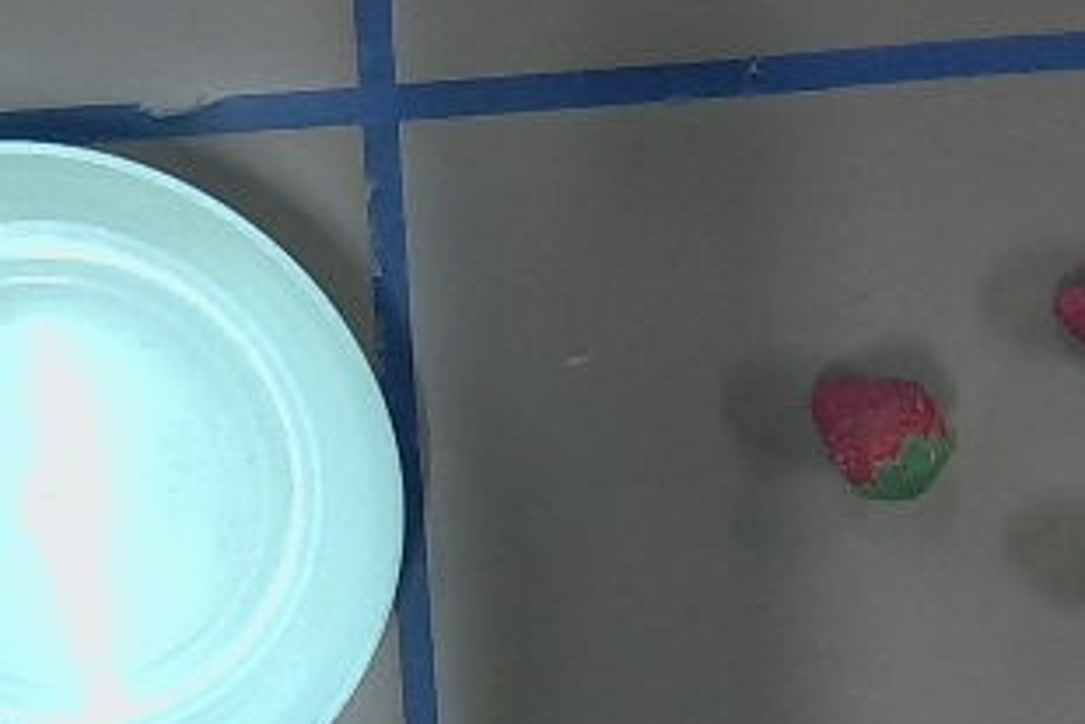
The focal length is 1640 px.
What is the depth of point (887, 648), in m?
0.476
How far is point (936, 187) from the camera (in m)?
0.444
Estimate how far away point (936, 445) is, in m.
0.433
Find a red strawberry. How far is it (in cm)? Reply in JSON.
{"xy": [887, 435], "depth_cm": 43.2}
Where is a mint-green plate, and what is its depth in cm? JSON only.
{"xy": [29, 463], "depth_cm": 45.4}
